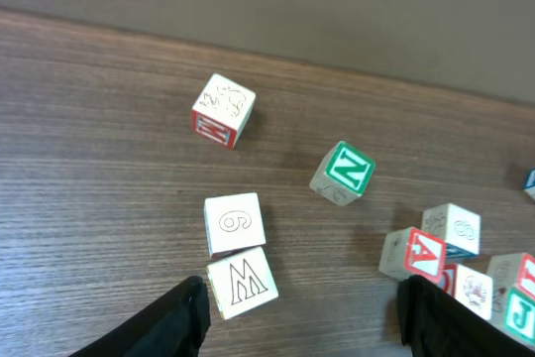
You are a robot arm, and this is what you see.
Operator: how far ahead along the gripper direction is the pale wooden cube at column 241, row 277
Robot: Depth-wise, along the approach, the pale wooden cube at column 241, row 277 lies in front of the fingers by 62 millimetres.
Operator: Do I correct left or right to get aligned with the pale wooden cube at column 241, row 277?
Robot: Measured against the claw, the pale wooden cube at column 241, row 277 lies left.
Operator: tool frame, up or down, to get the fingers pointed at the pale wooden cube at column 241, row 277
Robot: For pointing at the pale wooden cube at column 241, row 277, the required vertical shift in the gripper frame is down.
